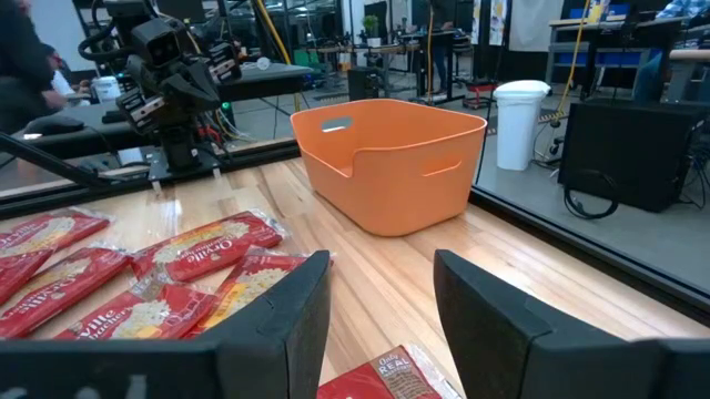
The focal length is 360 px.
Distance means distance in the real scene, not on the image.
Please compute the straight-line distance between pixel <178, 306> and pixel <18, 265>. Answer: 22.8 centimetres
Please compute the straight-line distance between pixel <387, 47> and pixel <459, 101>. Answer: 111.4 centimetres
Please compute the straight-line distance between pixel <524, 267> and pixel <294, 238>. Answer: 26.6 centimetres
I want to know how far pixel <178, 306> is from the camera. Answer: 32.6 centimetres
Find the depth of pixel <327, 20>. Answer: 488.4 centimetres
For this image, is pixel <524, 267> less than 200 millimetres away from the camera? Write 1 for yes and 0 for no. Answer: 0
